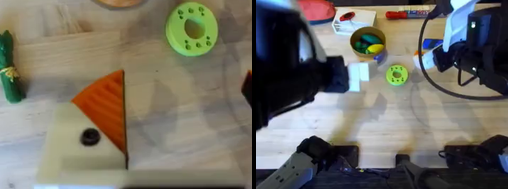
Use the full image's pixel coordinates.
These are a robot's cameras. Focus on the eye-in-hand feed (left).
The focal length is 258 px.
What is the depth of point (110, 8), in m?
0.427
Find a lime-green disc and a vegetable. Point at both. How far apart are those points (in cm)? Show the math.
Lime-green disc: at (191, 28), depth ≈ 44.0 cm
Vegetable: at (4, 75), depth ≈ 35.1 cm
Gap across the image ≈ 29.0 cm
Depth gap = 44.0 − 35.1 = 8.9 cm
Total distance = √(gap across the image² + depth gap²) = √(29.0² + 8.9²) = 30.3 cm
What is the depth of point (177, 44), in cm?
42.3
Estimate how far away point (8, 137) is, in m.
0.359
